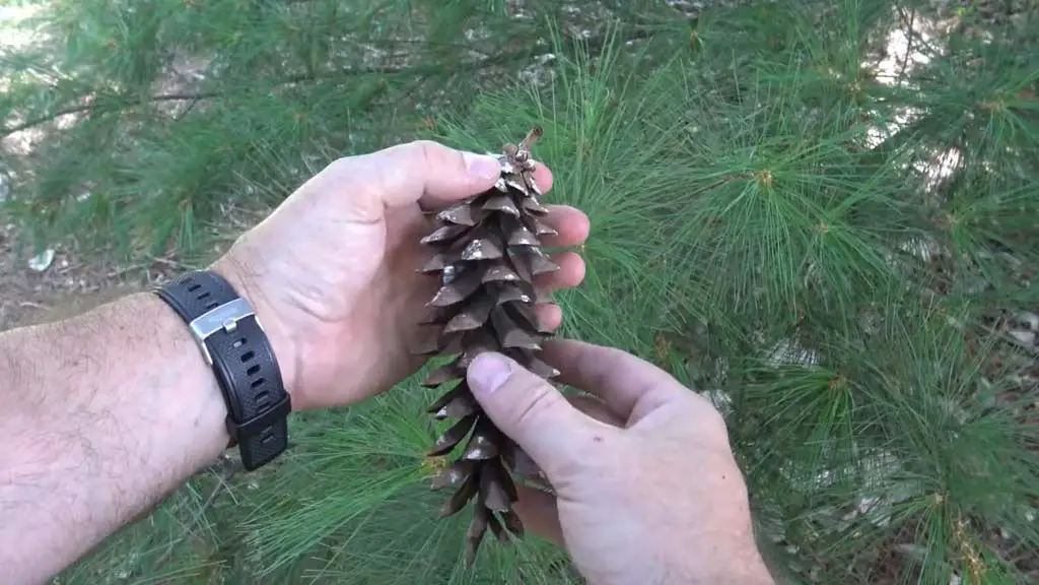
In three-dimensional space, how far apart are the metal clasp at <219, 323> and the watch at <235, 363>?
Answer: around 16 mm
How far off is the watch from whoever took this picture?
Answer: around 372 mm
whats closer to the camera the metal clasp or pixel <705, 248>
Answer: the metal clasp
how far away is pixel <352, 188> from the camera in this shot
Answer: around 382 mm
